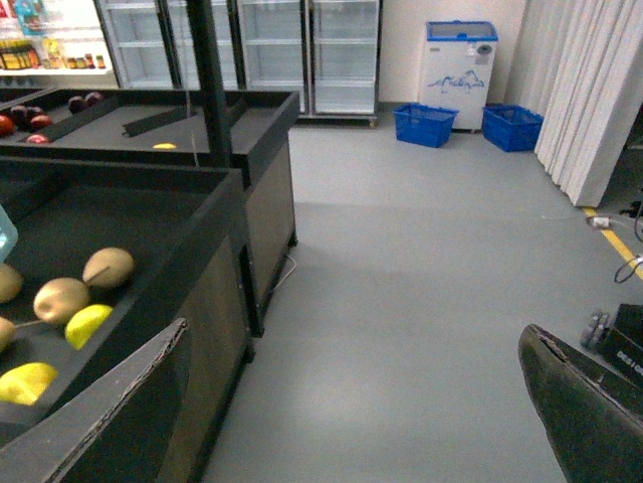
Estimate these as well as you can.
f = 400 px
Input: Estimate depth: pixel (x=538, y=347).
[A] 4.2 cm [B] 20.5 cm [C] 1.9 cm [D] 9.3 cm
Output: [D] 9.3 cm
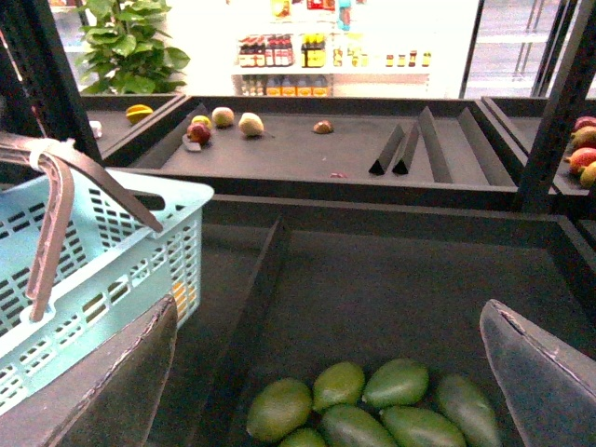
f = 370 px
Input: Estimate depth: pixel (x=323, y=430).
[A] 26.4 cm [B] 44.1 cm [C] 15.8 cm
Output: [B] 44.1 cm
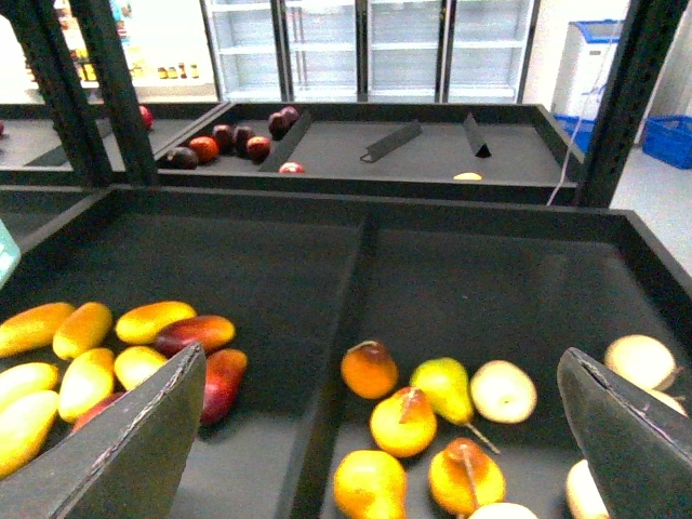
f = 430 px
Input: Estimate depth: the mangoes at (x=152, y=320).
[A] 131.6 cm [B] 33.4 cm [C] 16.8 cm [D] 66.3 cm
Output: [D] 66.3 cm
